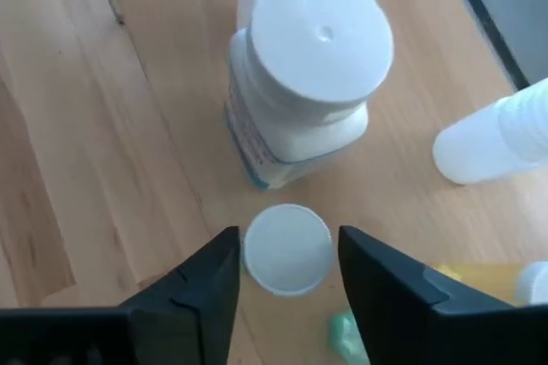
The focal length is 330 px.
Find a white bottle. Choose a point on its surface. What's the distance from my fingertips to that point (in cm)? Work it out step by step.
Where the fingertips would meet: at (295, 238), depth ≈ 10.9 cm
White bottle: at (519, 135), depth ≈ 12.8 cm
Forward = object depth − fingertip depth = 12.8 − 10.9 = 1.9 cm
Right of the fingertips ≈ 9.0 cm
Down from the fingertips ≈ -3.7 cm
Distance = √(forward² + right² + down²) = √(1.9² + 9.0² + (-3.7)²) = 9.9 cm
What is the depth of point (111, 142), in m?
0.298
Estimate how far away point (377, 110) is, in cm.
17.7
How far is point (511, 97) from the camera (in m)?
0.133
